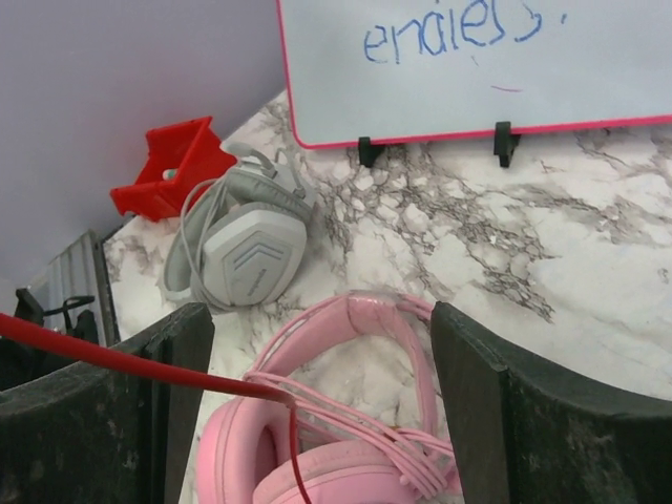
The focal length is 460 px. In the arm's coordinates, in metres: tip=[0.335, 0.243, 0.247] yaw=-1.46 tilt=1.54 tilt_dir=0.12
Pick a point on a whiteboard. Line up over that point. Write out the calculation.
Whiteboard: pixel (412, 70)
Going straight down, the gripper lands at: (471, 469)
Gap right in the picture ≈ 0.026 m, ignoring height (the point only appears left of the landing spot because of the viewpoint)
Gap up in the picture ≈ 0.356 m
Picture right, in the arm's axes = (cos(yaw), sin(yaw)) = (cos(-1.46), sin(-1.46)) = (0.111, -0.994)
Picture up, in the arm's axes = (-sin(yaw), cos(yaw)) = (0.994, 0.111)
Move = gap right × picture right + gap up × picture up = 0.026 × (0.111, -0.994) + 0.356 × (0.994, 0.111) = (0.357, 0.014) m
Goal = tip + move = (0.335, 0.243) + (0.357, 0.014) = (0.692, 0.257) m
Length of the move = √(0.357² + 0.014²) = 0.357 m
Already lined up (within 0.02 m)? 0.357 ≥ 0.02, so no
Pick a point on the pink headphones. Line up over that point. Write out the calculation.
Pink headphones: pixel (374, 462)
Going straight down, the gripper lands at: (471, 469)
Gap right in the picture ≈ -0.042 m
Gap up in the picture ≈ -0.007 m
Picture right, in the arm's axes = (cos(yaw), sin(yaw)) = (cos(-1.46), sin(-1.46)) = (0.111, -0.994)
Picture up, in the arm's axes = (-sin(yaw), cos(yaw)) = (0.994, 0.111)
Move = gap right × picture right + gap up × picture up = -0.042 × (0.111, -0.994) + (-0.007) × (0.994, 0.111) = (-0.012, 0.041) m
Goal = tip + move = (0.335, 0.243) + (-0.012, 0.041) = (0.323, 0.284) m
Length of the move = √((-0.012)² + 0.041²) = 0.043 m
Already lined up (within 0.02 m)? 0.043 ≥ 0.02, so no
